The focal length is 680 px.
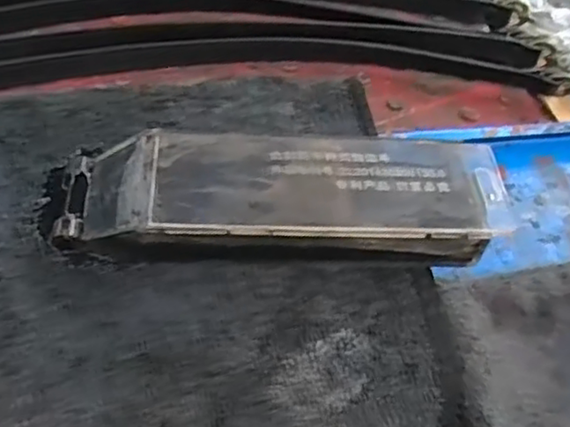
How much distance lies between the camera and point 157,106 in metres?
0.271

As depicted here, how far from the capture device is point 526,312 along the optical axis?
0.913ft

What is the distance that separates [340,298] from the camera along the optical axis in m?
0.223

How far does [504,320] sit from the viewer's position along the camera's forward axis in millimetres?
272

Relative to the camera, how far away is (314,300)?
0.723 ft

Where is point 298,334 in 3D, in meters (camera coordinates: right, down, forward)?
(0.004, 0.037, 0.210)

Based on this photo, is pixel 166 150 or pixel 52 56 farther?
pixel 52 56

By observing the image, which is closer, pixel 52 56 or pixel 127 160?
pixel 127 160

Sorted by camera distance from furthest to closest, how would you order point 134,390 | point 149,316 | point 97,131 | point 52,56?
point 52,56, point 97,131, point 149,316, point 134,390

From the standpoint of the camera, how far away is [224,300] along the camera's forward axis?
8.54 inches

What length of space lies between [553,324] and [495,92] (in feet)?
0.657

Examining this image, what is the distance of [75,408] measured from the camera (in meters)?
0.187

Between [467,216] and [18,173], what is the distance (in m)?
0.159

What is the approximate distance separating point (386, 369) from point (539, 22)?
335 mm

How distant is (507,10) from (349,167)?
28.9 cm

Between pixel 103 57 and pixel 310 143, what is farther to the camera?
pixel 103 57

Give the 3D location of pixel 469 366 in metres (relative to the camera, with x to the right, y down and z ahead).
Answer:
(0.067, 0.056, 0.249)

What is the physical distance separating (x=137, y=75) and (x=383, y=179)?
0.226 m

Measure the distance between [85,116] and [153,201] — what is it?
6.9 centimetres

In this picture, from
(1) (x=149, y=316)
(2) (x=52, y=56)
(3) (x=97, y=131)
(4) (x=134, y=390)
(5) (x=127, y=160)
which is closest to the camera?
(4) (x=134, y=390)

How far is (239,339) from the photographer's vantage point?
20.5 centimetres

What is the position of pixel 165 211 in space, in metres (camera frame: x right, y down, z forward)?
(-0.038, -0.001, 0.215)

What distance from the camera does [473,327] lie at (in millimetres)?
260
